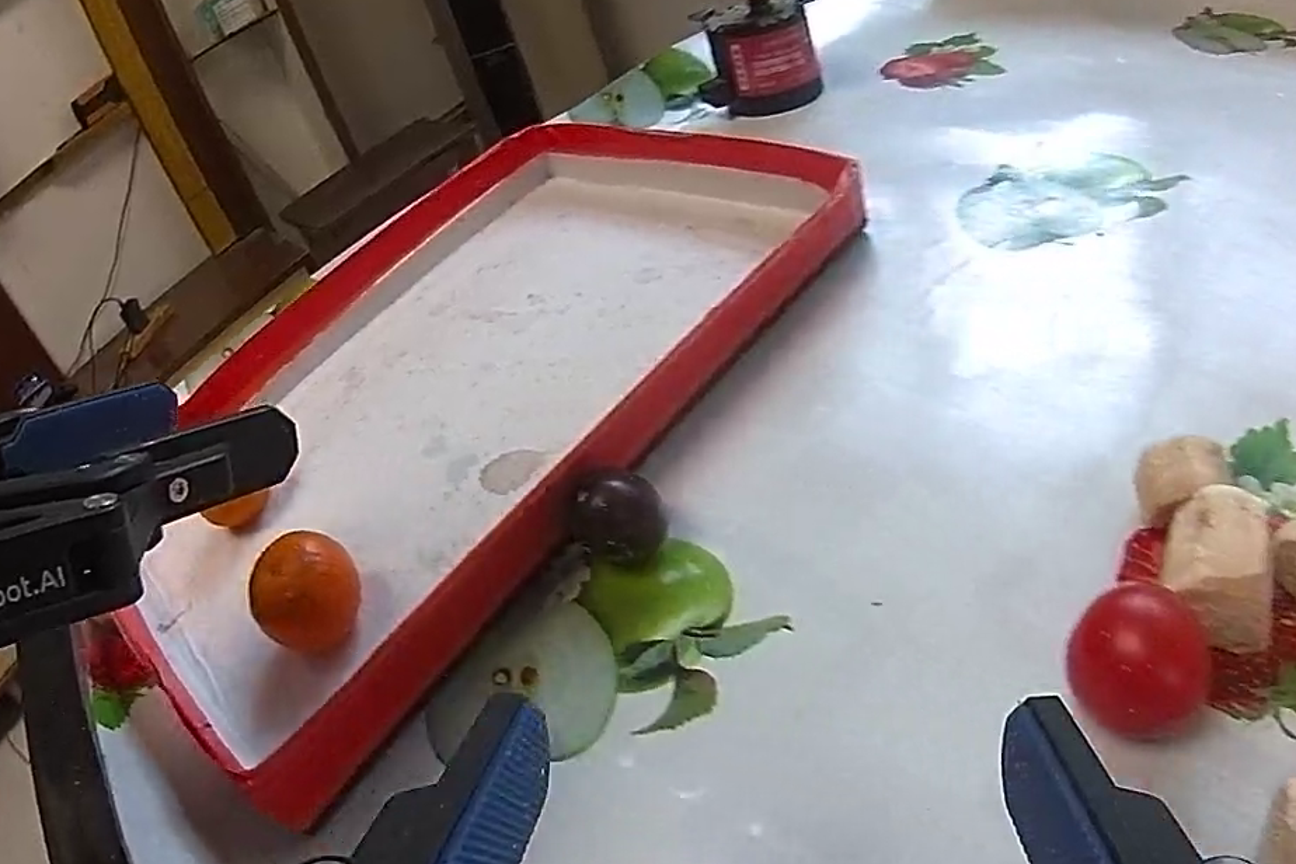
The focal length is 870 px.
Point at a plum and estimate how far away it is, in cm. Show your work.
Pixel: (617, 512)
Opposite edges: (570, 500), (668, 535)
Apparent size = √((668 - 570)² + (535 - 500)²) = 104 px
True size ≈ 2.8 cm
Distance = focal length × true size / apparent size = 870 × 2.8 / 104 = 23.4 cm
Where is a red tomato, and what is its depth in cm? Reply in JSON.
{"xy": [1138, 657], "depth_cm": 15.8}
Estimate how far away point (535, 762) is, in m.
0.109
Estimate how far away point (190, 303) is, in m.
1.625
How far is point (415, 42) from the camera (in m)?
1.874
